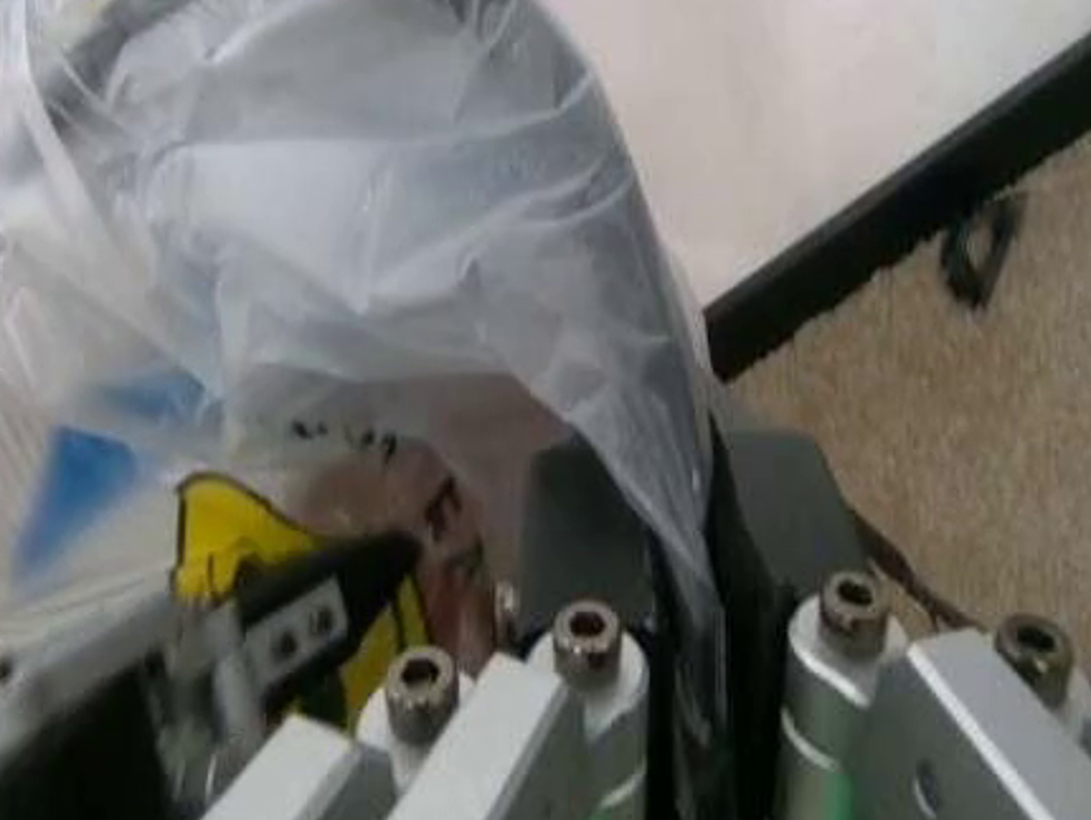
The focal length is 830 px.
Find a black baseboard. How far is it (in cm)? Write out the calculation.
Position in the image: (952, 156)
Edges: (944, 137), (987, 197)
Size in the image = sqrt((987 - 944)^2 + (197 - 137)^2) = 74 px
True size: about 4.6 cm
Depth = focal length * true size / size in the image = 830 * 4.6 / 74 = 51.6 cm
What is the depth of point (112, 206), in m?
0.147
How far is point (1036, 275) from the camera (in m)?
0.498
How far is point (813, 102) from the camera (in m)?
0.486
